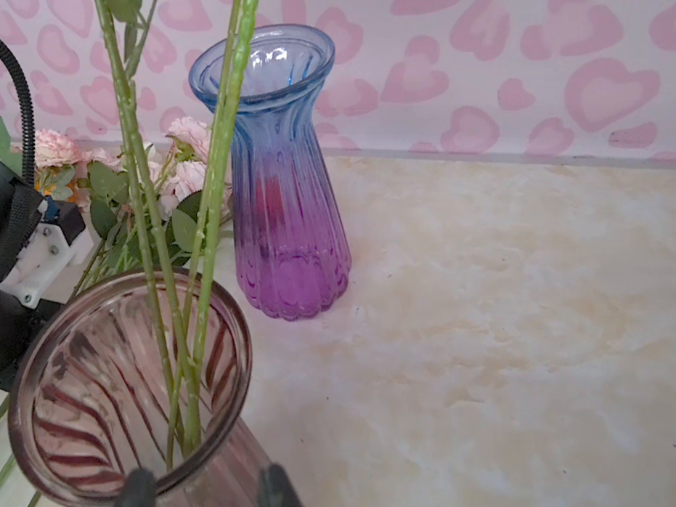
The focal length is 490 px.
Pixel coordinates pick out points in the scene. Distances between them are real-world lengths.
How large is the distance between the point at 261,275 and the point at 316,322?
0.230 feet

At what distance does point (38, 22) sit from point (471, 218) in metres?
0.599

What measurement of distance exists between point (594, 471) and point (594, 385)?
0.199ft

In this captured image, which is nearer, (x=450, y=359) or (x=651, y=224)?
(x=450, y=359)

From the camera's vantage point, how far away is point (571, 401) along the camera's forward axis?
40.7cm

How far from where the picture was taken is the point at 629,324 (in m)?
0.449

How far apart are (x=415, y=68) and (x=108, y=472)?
1.626 ft

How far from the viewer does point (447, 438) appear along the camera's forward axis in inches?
15.22

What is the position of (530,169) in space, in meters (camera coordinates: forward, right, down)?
(0.573, 0.187, -0.084)

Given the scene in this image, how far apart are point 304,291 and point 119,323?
0.730 ft

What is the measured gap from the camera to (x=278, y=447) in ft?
1.241

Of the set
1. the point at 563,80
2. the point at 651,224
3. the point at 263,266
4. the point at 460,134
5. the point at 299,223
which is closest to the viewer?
the point at 299,223

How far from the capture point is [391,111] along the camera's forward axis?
1.981 ft

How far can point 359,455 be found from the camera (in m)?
0.377

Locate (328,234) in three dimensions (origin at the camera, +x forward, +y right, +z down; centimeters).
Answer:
(40.6, -1.1, -1.4)

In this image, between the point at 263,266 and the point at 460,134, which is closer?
the point at 263,266

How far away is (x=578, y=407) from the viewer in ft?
1.326

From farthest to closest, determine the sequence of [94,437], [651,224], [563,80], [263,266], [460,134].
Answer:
[460,134] > [563,80] > [651,224] > [263,266] > [94,437]

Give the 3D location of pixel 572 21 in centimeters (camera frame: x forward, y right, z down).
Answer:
(51.7, 20.7, -20.4)

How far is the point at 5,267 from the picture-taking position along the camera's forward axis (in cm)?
25.8

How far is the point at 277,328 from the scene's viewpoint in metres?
0.448

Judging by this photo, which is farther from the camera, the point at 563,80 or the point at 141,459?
the point at 563,80

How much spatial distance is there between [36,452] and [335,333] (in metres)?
0.303
